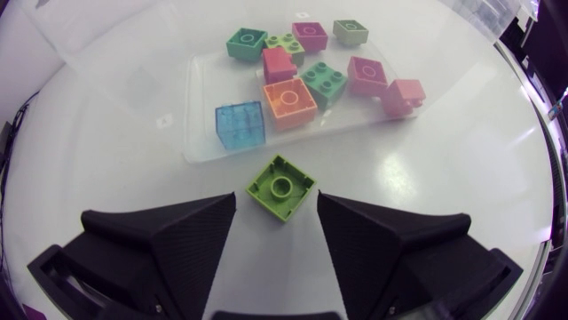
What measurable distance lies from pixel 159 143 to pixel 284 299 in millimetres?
159

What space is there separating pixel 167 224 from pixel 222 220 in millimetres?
42

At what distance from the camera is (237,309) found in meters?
0.10

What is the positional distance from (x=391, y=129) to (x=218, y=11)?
29.6 centimetres

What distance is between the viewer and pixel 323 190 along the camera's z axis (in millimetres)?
139

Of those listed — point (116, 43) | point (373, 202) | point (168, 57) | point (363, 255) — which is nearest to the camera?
point (363, 255)

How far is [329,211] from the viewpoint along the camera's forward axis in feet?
0.29

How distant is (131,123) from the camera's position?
16.9 centimetres

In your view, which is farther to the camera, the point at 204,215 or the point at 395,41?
the point at 395,41

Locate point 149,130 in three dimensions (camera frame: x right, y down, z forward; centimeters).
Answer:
(-11.9, -1.4, 16.4)

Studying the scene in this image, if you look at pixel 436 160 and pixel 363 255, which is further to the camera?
pixel 436 160

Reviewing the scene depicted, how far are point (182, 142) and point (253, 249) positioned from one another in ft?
0.34

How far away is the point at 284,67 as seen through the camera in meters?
0.15

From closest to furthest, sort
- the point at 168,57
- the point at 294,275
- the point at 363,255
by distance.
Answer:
the point at 363,255
the point at 294,275
the point at 168,57

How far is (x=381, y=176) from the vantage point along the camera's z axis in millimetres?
142

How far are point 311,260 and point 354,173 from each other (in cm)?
7.1

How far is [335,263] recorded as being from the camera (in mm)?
80

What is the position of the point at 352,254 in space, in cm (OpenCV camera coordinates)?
(2.9, 4.2, 6.4)

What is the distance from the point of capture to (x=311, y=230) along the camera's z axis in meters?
0.13

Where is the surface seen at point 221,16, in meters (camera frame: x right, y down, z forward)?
(-0.081, -0.192, 0.250)

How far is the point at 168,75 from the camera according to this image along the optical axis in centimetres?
19.6

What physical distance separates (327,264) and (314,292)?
2.2 cm

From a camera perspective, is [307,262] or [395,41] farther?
[395,41]
